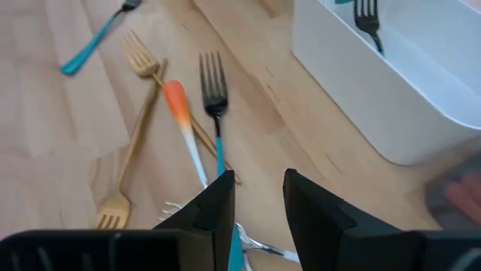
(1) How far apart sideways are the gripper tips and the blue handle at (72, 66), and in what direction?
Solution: Seen from the wrist camera, the blue handle at (72, 66) is offset from the fingertips by 20.4 centimeters left.
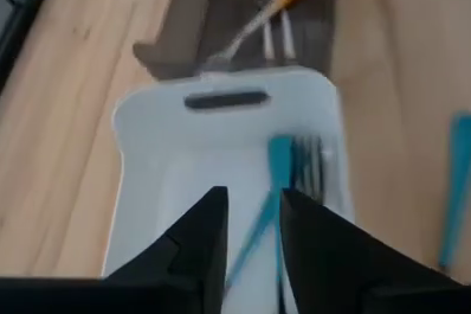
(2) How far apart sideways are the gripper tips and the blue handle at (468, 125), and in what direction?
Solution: Seen from the wrist camera, the blue handle at (468, 125) is offset from the fingertips by 15.8 centimeters right.
